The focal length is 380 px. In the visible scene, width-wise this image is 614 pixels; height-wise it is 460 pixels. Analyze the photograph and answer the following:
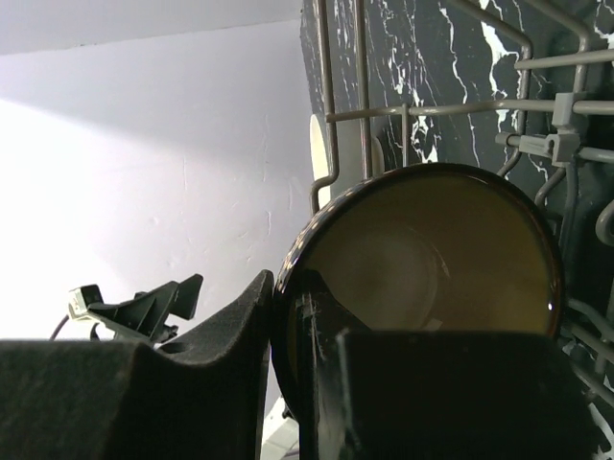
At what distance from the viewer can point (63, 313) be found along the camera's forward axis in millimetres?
887

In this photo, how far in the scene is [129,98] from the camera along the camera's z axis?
0.879m

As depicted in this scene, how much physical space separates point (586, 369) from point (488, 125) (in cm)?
12.3

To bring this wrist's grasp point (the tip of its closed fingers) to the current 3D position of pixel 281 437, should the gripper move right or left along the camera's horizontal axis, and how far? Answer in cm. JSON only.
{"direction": "left", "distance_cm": 3.3}

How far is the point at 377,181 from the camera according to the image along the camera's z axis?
12.9cm

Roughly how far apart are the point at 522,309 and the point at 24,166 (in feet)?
3.445

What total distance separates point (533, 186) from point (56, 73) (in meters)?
1.038

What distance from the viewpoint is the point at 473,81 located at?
20.5 cm

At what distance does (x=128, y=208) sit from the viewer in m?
0.889

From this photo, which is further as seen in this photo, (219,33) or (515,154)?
(219,33)

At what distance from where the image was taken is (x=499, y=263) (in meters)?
0.157

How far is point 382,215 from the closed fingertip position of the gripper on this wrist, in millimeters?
46

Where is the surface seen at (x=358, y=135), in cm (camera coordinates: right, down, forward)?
(4.8, -9.3, 36.0)

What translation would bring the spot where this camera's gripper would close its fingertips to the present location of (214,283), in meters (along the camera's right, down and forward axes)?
(-0.217, 0.103, 0.759)

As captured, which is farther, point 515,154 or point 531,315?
point 515,154

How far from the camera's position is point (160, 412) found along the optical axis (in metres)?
0.040

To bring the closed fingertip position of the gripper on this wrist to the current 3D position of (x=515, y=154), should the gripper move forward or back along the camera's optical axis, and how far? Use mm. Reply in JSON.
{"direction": "forward", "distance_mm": 27}

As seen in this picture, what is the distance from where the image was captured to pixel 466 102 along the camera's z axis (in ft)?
0.706

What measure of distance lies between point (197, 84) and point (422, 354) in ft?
3.176

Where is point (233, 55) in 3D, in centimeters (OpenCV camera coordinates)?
(-17.6, -42.4, 89.1)

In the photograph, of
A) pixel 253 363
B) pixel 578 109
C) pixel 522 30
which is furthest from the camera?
pixel 522 30

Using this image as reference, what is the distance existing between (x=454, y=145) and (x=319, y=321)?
0.624 feet

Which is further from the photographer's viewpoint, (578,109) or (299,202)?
(299,202)

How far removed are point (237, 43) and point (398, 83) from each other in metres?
0.704

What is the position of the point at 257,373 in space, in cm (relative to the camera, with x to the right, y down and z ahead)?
(-1.3, 3.5, 9.5)

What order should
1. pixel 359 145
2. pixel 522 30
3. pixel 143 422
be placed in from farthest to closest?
1. pixel 359 145
2. pixel 522 30
3. pixel 143 422

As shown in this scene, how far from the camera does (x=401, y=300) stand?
17.4cm
